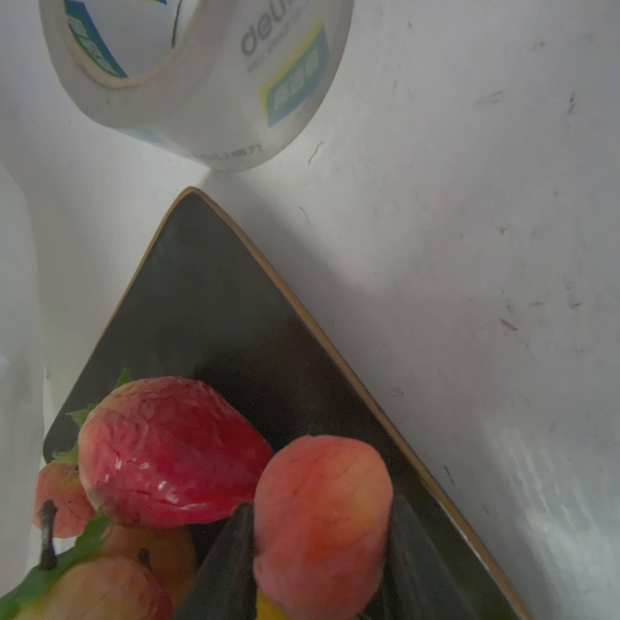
Looking at the large strawberry near (172, 455), how wide is it? In cm, please. Format: JSON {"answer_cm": 6.4}
Distance of the black tray near (210, 319) from the lens? In cm, please. Format: JSON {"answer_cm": 14.0}
Could you estimate how far the peach near (324, 487) is from the camera? In cm, please. Format: JSON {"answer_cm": 7.8}
